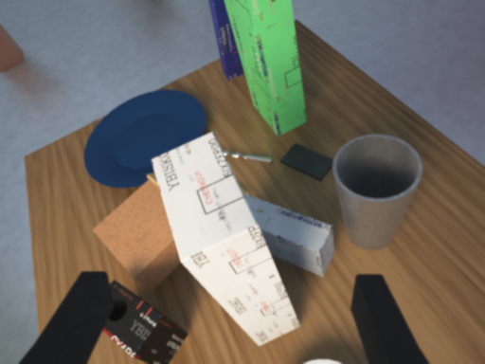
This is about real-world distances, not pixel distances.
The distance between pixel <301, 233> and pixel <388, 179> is 10 centimeters.
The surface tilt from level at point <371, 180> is 85°.
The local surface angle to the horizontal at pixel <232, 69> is 68°.
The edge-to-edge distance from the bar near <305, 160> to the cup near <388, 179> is 6 centimeters.
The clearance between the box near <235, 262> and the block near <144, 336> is 6 centimeters.
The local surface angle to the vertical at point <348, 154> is 6°.
